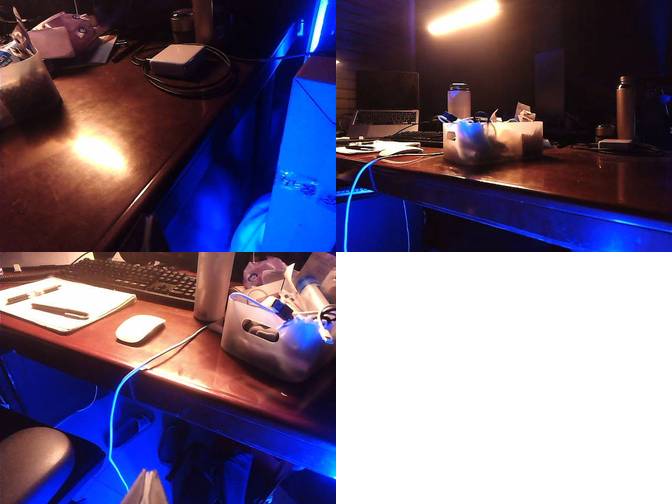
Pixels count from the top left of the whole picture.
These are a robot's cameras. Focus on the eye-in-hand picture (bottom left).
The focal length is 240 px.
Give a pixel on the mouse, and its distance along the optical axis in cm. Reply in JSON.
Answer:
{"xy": [139, 327], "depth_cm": 43.3}

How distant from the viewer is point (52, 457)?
0.289 m

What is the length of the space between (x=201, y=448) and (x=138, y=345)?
82.3 cm

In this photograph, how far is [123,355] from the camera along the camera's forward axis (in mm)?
377

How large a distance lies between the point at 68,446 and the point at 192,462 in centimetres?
81.7

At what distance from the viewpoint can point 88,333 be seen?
0.432m

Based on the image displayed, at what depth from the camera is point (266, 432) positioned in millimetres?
292

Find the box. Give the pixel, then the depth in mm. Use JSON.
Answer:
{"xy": [262, 349], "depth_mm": 339}

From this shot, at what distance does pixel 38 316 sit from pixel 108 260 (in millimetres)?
360

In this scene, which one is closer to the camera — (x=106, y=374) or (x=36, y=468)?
(x=36, y=468)

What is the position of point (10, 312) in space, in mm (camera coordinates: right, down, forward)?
(-326, -132, 480)

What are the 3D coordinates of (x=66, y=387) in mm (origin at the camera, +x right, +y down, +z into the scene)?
(-510, 44, 1151)

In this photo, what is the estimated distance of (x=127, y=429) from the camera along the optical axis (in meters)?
1.180

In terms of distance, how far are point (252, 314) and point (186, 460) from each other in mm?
866

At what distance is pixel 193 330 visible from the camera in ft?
1.520

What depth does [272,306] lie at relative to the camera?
300mm

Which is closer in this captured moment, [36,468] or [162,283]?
[36,468]

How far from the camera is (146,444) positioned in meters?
1.185

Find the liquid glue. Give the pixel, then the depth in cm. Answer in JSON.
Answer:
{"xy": [313, 288], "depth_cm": 40.8}

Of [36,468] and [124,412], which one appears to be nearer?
[36,468]

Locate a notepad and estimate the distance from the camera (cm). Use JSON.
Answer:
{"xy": [68, 299], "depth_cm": 54.3}
